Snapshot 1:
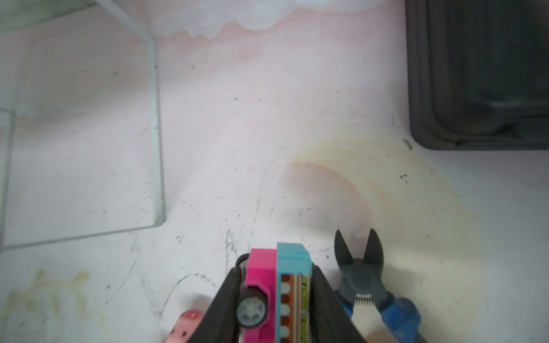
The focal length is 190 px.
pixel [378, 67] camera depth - 149 millimetres
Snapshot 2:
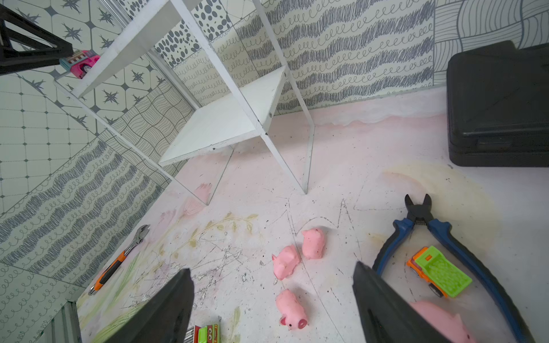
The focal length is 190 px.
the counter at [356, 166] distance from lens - 360 millimetres
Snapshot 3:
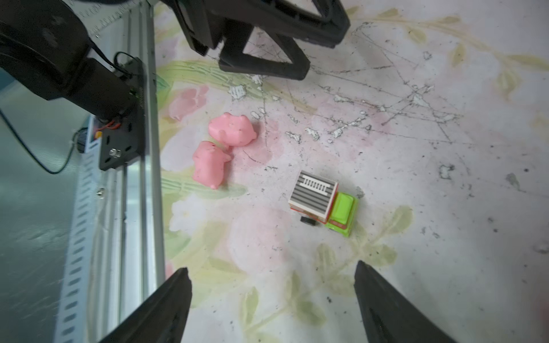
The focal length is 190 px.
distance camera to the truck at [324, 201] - 134 millimetres
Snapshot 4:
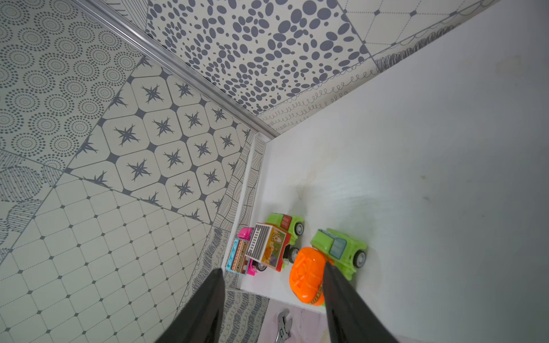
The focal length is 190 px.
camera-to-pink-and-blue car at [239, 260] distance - 187 millimetres
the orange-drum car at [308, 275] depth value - 120 millimetres
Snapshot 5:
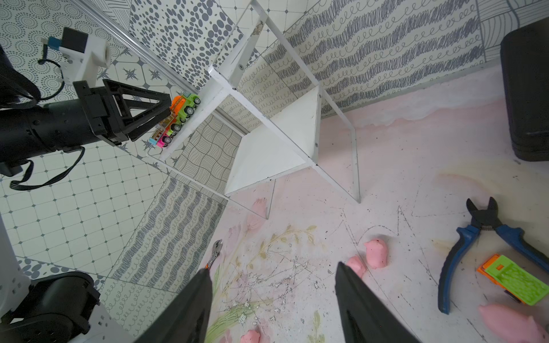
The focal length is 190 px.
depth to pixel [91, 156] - 614 millimetres
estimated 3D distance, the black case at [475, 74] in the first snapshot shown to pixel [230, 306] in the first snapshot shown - 131 millimetres
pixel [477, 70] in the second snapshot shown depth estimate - 277 millimetres
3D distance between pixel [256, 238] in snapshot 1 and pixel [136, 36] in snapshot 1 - 269 millimetres
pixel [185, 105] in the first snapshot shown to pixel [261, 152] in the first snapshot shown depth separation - 32 millimetres
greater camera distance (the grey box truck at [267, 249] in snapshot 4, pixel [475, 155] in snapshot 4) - the grey box truck at [267, 249] in snapshot 4
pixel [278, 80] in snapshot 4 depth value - 450 millimetres
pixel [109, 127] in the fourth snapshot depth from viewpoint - 435 millimetres
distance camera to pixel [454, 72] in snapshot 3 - 173 millimetres
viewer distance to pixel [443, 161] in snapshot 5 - 330 millimetres
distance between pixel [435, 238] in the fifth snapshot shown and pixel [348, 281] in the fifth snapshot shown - 303 millimetres
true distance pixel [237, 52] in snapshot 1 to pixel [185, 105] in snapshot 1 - 73 millimetres
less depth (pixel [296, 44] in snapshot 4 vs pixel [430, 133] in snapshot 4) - pixel [430, 133] in snapshot 4
